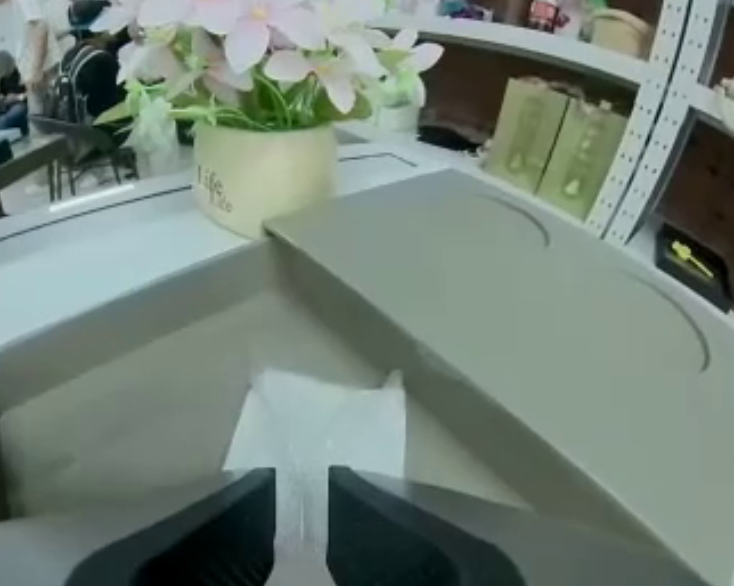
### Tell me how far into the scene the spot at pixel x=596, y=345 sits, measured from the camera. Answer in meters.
0.136 metres

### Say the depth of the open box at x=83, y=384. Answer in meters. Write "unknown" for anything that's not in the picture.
0.122 metres

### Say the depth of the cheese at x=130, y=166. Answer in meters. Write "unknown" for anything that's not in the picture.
unknown

